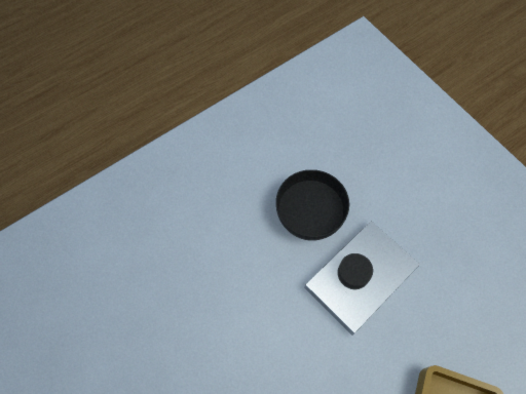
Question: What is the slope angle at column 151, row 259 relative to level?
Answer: about 0°

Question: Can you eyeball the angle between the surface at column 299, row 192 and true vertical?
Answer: about 90°

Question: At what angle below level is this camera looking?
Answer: about 66°

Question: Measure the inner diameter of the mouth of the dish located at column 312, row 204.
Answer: about 7 cm

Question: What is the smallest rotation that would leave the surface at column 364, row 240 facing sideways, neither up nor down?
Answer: about 90°

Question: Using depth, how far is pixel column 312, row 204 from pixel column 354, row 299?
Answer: about 11 cm

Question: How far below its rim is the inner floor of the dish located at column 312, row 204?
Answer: about 2 cm

